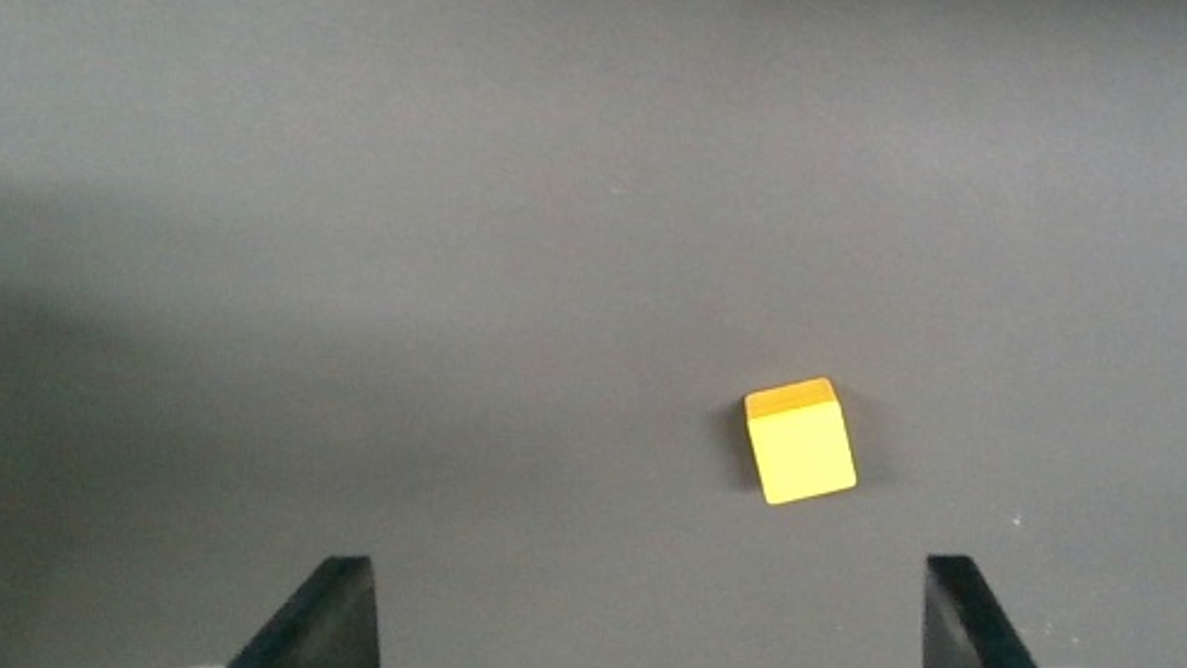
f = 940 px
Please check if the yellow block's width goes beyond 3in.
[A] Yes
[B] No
[B] No
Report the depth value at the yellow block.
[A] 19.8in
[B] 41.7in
[A] 19.8in
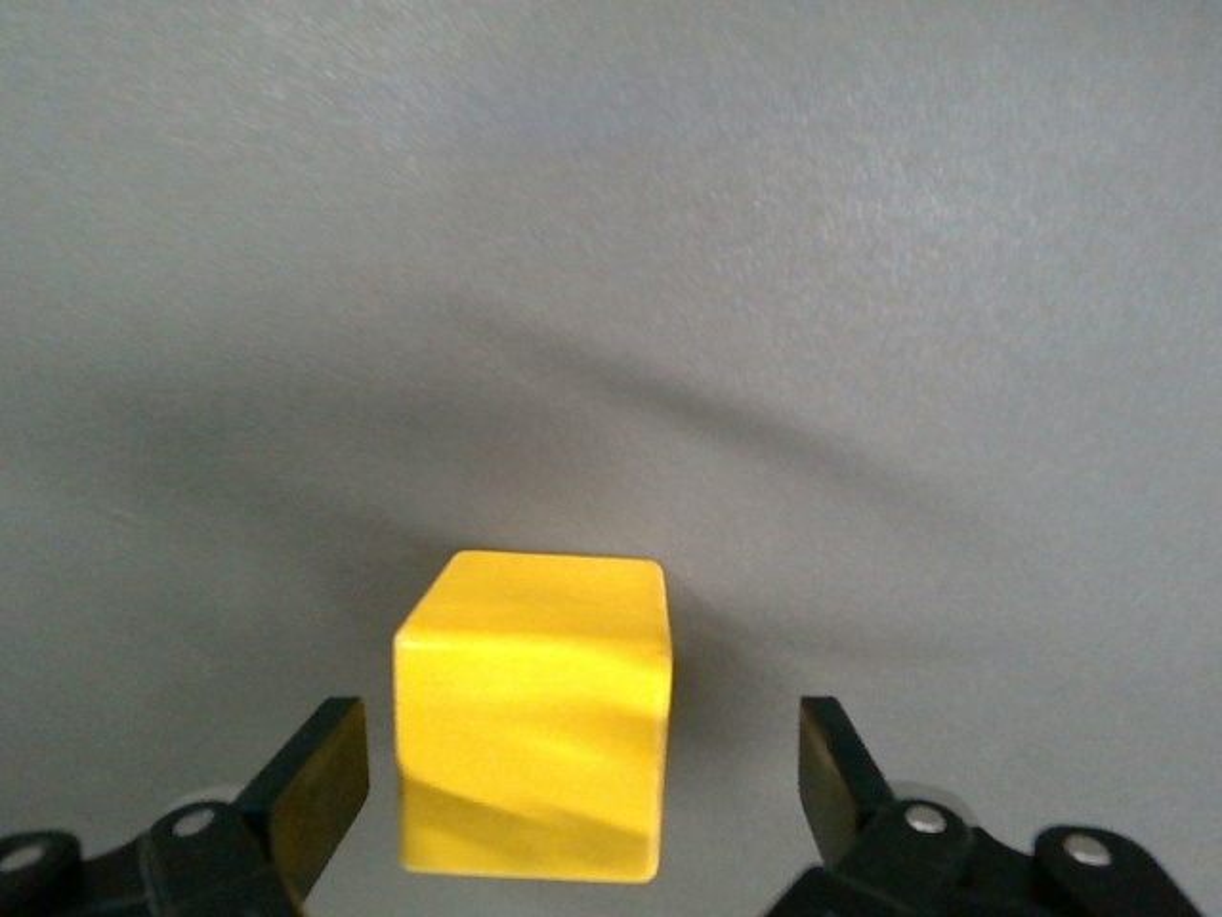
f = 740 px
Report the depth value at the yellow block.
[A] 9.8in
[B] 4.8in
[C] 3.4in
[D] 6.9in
[B] 4.8in
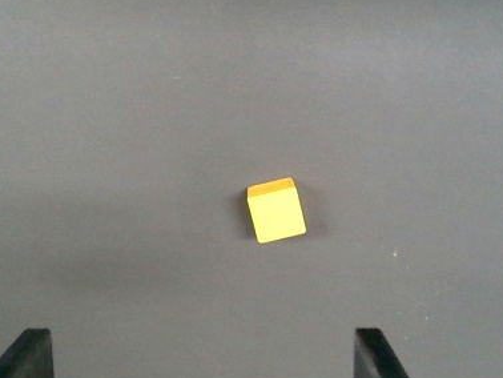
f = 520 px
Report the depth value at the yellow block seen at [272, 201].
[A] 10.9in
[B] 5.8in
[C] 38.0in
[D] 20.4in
[D] 20.4in
